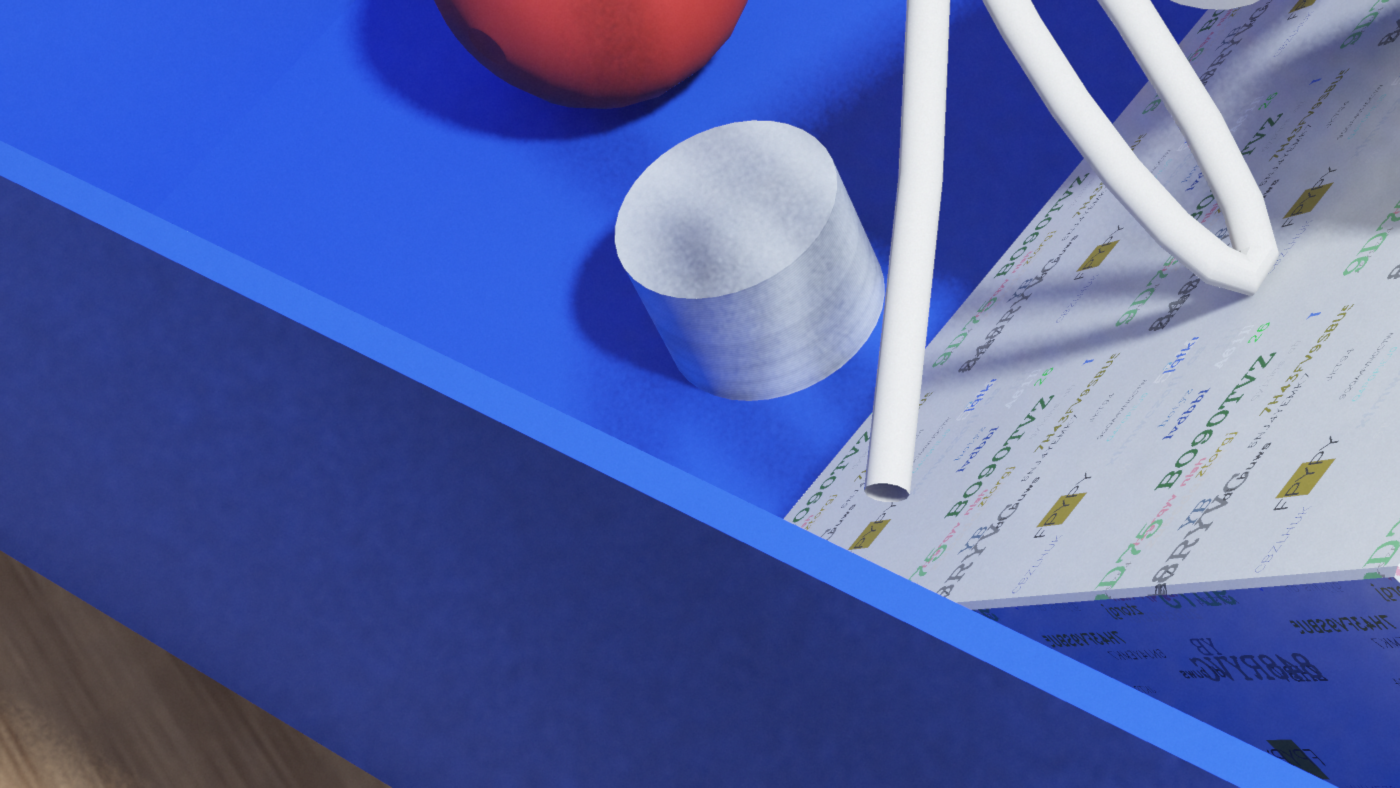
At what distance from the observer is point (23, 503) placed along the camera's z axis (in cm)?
61.7

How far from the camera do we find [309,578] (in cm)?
52.0

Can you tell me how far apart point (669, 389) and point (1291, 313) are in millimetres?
205

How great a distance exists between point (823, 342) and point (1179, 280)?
0.135m

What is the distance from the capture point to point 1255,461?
41.3cm

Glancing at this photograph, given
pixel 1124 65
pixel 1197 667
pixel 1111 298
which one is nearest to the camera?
pixel 1197 667

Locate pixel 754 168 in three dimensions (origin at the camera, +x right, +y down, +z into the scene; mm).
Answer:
(10, -40, 616)

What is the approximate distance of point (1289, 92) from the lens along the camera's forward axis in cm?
51.3

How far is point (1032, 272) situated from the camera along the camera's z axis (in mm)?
543

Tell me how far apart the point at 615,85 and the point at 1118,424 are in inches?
8.47

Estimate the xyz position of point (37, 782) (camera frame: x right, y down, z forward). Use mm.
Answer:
(-120, 70, 625)

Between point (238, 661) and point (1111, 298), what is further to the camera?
point (238, 661)

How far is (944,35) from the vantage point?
18.32 inches

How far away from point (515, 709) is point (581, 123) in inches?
8.22

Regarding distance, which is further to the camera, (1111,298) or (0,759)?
(0,759)

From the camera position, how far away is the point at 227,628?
58.5cm

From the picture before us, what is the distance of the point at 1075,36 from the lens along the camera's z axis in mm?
652
